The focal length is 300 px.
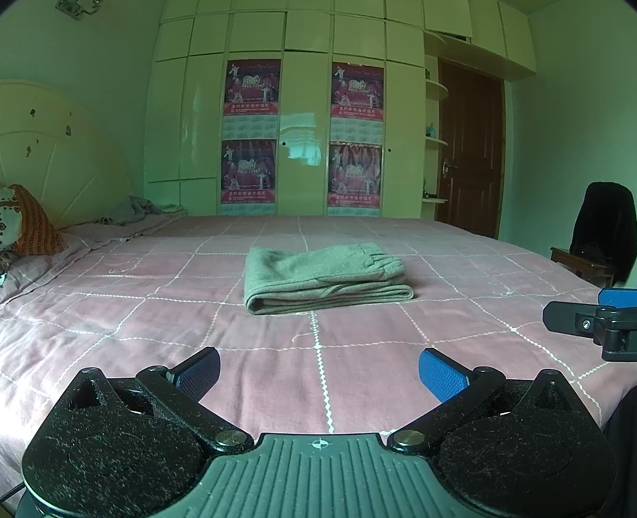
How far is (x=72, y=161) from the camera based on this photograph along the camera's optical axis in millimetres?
1120

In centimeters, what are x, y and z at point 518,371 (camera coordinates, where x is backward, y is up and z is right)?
(-33.4, -15.1, 27.8)

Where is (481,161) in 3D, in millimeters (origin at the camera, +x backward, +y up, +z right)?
(-2885, 1093, 1774)

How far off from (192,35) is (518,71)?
126.77 inches

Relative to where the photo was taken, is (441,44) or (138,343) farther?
(441,44)

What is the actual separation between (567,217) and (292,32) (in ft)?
9.46

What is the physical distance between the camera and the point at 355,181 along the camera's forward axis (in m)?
2.34

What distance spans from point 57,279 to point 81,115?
1.08 metres

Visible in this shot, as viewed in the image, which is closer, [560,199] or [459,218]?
[560,199]

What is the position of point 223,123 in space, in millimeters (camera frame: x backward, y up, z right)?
(-2090, 1039, -716)

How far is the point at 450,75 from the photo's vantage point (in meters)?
2.57

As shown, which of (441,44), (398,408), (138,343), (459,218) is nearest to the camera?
(398,408)

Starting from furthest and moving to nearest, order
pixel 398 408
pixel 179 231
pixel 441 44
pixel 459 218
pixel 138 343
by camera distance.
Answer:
pixel 459 218
pixel 441 44
pixel 179 231
pixel 138 343
pixel 398 408

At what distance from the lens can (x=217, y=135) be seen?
210.8cm

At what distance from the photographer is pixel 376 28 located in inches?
77.96

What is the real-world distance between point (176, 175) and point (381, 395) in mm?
2311

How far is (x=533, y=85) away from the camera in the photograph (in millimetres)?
2298

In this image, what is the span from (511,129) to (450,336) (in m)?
3.51

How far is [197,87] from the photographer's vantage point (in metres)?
1.98

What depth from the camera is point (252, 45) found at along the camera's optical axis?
1.93 m

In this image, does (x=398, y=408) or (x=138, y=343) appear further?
(x=138, y=343)

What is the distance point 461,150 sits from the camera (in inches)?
111.30

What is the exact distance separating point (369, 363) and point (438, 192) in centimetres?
291.1
